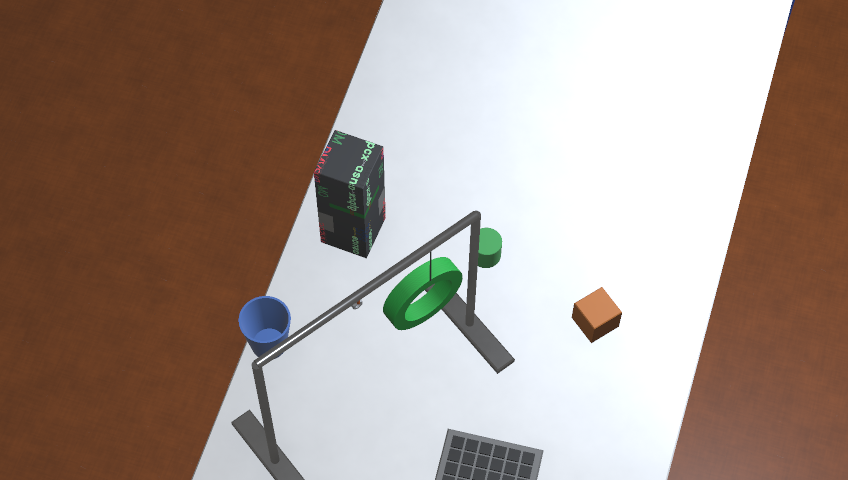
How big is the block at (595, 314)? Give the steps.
Actual span: about 5.9 cm
Edges: (579, 327), (613, 301)
Span in pixels = sqrt((613 - 579)^2 + (327 - 301)^2) = 43 px
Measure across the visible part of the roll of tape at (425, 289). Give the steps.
Actual span: about 10.8 cm
Edges: (389, 320), (454, 266)
Span in pixels = sqrt((454 - 389)^2 + (320 - 266)^2) = 85 px
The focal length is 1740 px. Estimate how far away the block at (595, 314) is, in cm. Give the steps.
Distance from the camera = focal length * actual span / span in pixels = 1740 * 5.9 / 43 = 238.7 cm
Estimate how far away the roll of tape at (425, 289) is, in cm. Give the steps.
Distance from the camera = focal length * actual span / span in pixels = 1740 * 10.8 / 85 = 221.1 cm
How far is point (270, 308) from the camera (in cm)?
235.4
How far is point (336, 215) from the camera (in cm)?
237.2
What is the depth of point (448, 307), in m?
2.401
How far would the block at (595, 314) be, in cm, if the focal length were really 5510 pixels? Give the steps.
Distance from the camera = focal length * actual span / span in pixels = 5510 * 5.9 / 43 = 756.0 cm
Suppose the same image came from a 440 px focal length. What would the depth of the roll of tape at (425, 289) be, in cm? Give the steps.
Distance from the camera = focal length * actual span / span in pixels = 440 * 10.8 / 85 = 55.9 cm
